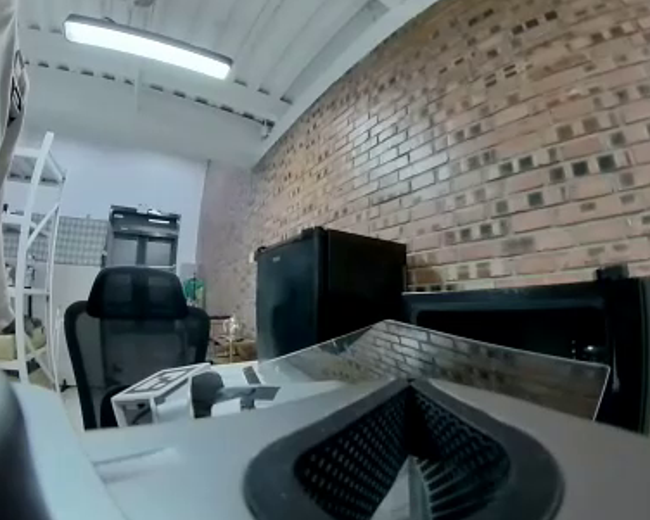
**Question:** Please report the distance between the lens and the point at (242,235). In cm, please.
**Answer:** I'd say 293 centimetres.

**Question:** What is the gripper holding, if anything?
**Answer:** The gripper doesn't appear to be holding anything.

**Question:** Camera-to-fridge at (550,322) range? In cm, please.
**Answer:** The fridge at (550,322) sits about 27 centimetres away.

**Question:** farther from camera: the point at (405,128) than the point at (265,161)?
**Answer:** no

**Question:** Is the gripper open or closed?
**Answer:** It isn't clear from this view whether the gripper is open or closed.

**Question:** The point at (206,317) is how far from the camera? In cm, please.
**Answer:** Approximately 99 centimetres.

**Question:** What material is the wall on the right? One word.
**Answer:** Brick

